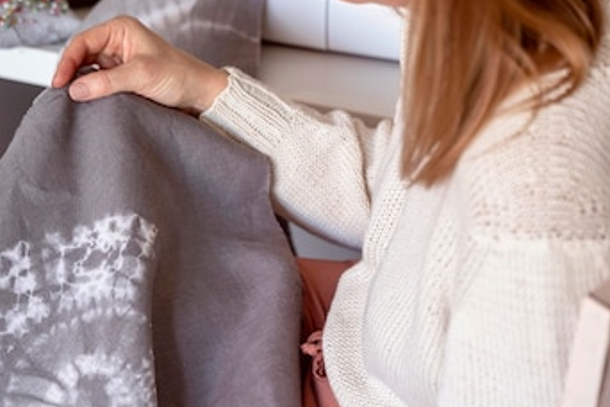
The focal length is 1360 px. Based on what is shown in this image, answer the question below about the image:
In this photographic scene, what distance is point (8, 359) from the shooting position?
1.06 m

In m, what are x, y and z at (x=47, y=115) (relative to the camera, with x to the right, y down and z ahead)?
(-0.21, -0.07, 1.12)

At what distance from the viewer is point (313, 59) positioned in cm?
146

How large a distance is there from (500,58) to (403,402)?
1.00 ft

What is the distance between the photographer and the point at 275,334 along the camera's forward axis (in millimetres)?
1135

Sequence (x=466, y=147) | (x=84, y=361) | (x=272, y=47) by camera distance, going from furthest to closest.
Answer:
(x=272, y=47)
(x=84, y=361)
(x=466, y=147)

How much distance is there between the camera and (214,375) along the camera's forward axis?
44.3 inches

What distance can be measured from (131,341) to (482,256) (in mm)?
360

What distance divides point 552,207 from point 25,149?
503mm

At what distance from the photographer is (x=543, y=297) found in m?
0.75

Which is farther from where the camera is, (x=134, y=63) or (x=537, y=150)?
(x=134, y=63)

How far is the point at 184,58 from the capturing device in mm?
1221

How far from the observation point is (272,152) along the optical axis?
48.4 inches

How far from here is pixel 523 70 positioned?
2.66ft

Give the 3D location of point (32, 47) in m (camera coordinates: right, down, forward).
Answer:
(-0.27, -0.15, 1.37)

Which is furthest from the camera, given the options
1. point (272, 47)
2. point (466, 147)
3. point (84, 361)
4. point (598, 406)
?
point (272, 47)

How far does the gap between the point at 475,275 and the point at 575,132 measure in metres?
0.10

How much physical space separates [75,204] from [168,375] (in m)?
0.16

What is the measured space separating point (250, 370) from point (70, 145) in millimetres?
238

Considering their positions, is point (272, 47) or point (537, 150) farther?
point (272, 47)

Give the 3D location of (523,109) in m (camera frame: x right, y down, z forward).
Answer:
(0.13, -0.06, 0.80)

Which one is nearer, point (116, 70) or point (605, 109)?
point (605, 109)

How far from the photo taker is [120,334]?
3.41ft
